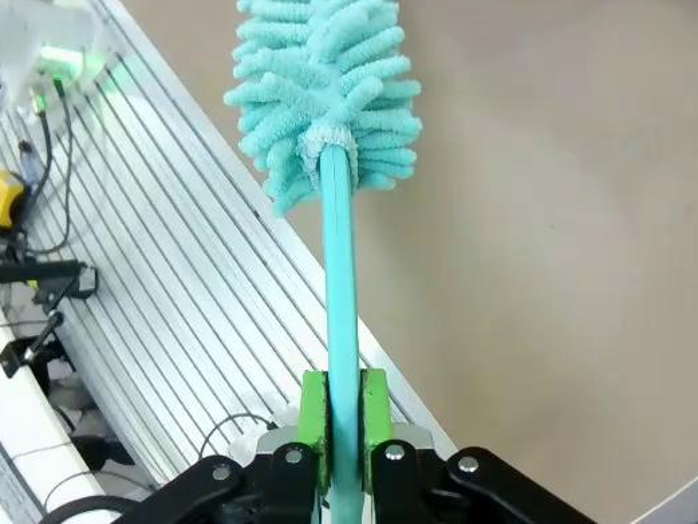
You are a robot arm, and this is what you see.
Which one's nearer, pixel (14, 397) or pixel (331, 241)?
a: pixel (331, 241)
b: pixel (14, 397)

a

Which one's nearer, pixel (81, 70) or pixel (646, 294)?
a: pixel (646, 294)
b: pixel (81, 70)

a

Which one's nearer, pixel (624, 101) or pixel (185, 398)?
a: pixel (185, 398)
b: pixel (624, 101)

b

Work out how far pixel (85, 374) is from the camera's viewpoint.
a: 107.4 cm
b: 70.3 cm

b

